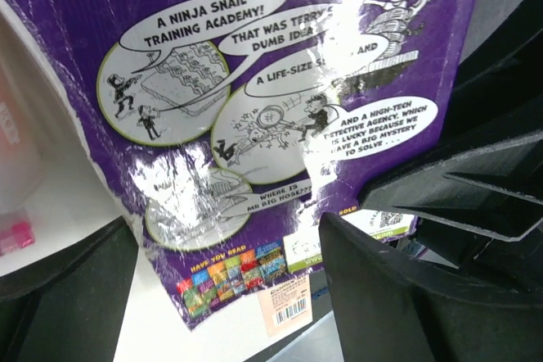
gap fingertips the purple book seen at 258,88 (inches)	2.4
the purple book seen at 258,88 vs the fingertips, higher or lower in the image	higher
